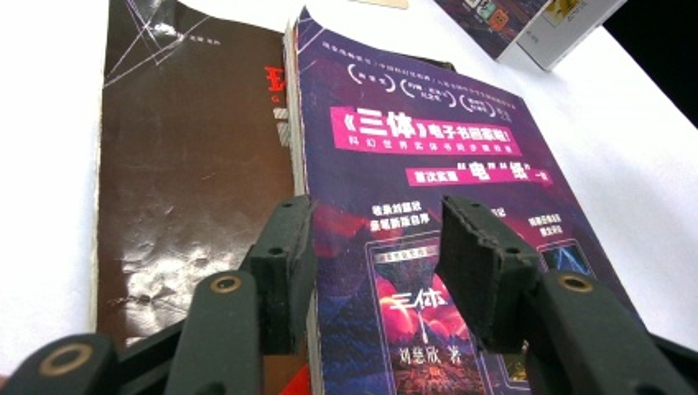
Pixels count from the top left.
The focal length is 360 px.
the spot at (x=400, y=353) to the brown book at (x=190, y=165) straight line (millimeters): 103
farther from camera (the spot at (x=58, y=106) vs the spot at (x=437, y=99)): spot at (x=437, y=99)
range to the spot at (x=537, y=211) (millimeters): 196
